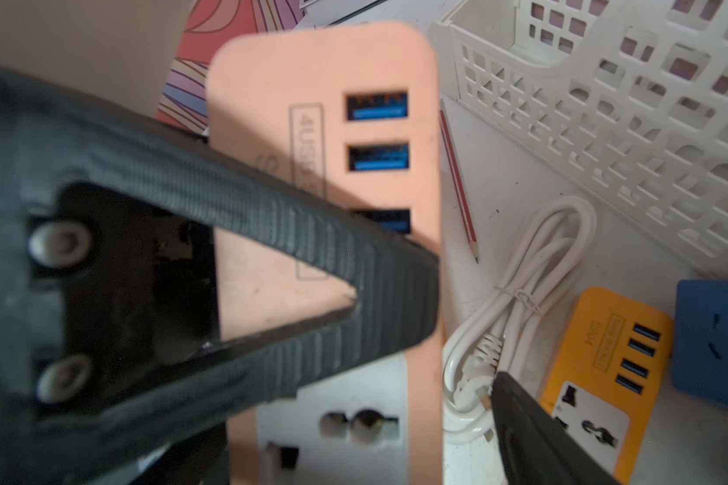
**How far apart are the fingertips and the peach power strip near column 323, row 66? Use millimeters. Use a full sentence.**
The peach power strip near column 323, row 66 is located 89 millimeters from the end effector's fingertips.

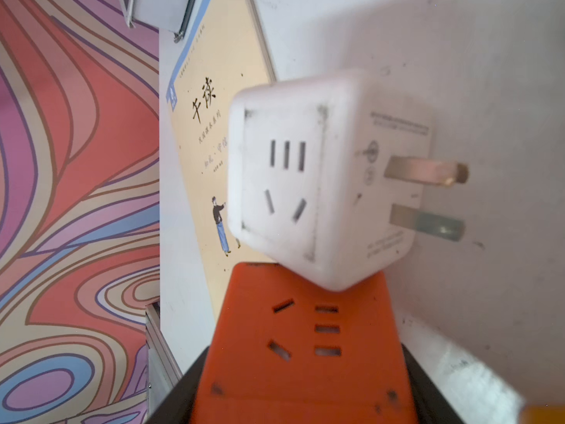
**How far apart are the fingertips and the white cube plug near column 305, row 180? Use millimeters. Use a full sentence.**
The white cube plug near column 305, row 180 is located 62 millimeters from the end effector's fingertips.

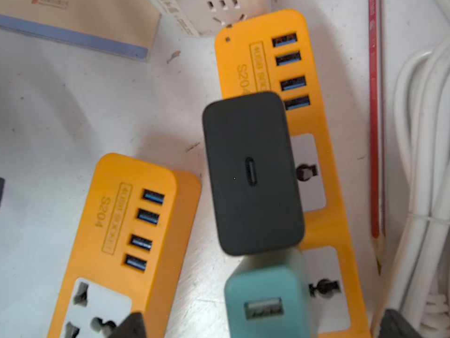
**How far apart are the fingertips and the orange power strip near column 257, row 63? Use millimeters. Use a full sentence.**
The orange power strip near column 257, row 63 is located 112 millimeters from the end effector's fingertips.

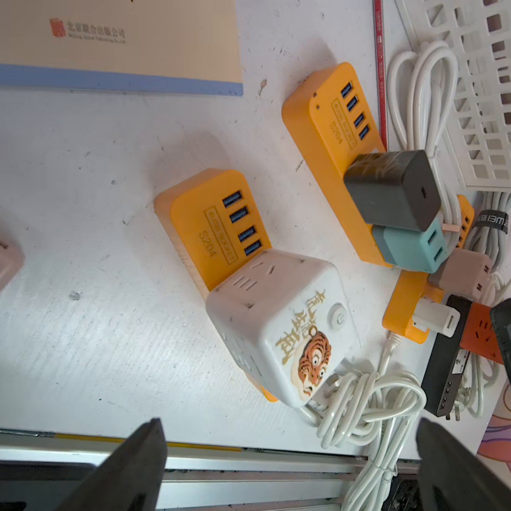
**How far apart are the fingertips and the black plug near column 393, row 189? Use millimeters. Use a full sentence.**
The black plug near column 393, row 189 is located 157 millimeters from the end effector's fingertips.

